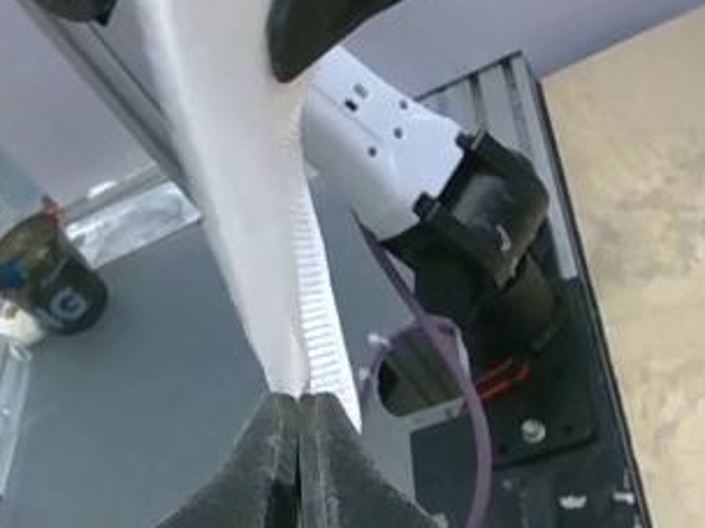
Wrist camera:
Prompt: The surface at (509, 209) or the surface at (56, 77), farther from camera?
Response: the surface at (56, 77)

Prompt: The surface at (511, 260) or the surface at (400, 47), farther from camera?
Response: the surface at (400, 47)

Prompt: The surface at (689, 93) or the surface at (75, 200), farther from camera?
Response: the surface at (75, 200)

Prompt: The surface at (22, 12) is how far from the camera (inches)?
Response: 35.5 inches

